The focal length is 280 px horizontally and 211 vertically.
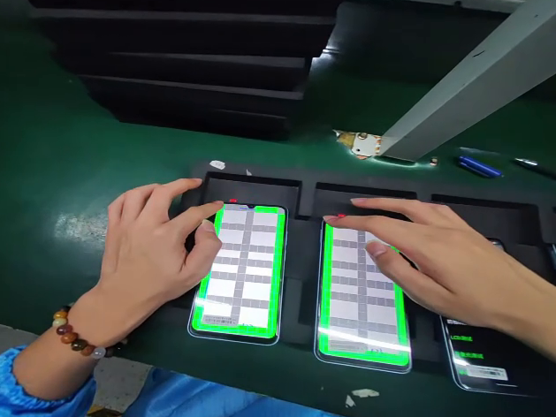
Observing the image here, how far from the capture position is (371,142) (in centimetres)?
36.3

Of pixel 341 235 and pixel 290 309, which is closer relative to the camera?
pixel 290 309

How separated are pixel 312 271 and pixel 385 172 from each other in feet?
0.562

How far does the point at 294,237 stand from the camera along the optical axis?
0.943 feet

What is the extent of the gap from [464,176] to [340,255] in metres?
0.195

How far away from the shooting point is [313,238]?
289 mm

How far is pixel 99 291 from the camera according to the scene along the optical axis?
20.2cm

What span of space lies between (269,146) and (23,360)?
35.7cm

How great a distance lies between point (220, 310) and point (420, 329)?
0.578 ft

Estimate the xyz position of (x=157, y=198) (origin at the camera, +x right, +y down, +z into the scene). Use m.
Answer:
(-0.103, -0.012, 0.221)

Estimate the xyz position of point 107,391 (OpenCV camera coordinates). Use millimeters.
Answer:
(-615, 881, 869)

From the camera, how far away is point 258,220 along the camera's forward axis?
0.931 feet

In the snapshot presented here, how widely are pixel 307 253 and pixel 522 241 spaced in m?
0.229

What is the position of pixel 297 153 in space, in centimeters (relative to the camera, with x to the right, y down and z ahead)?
(2.0, -8.4, 33.2)

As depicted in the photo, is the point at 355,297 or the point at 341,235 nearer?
the point at 355,297

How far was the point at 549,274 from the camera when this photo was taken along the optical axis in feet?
1.043

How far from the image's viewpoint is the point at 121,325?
19.9cm

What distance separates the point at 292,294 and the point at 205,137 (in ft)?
0.822

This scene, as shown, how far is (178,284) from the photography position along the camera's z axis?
0.681ft

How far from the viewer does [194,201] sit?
10.94 inches
